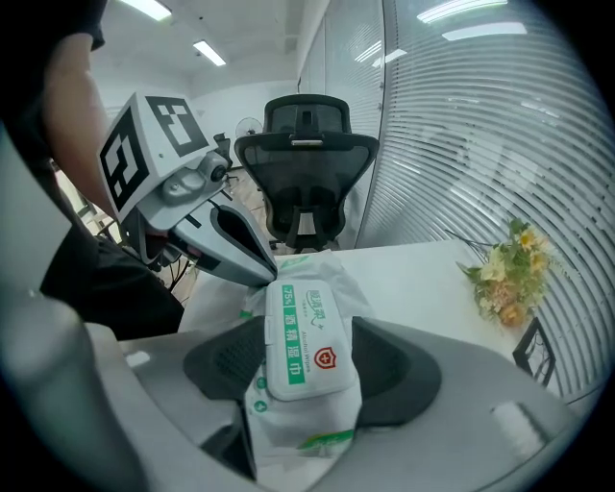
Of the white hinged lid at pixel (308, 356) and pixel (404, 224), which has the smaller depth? the white hinged lid at pixel (308, 356)
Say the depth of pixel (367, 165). 0.54 metres
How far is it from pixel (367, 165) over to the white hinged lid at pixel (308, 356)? 0.66 metres
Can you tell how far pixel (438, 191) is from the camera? 0.39 metres
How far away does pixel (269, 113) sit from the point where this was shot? 0.40 metres
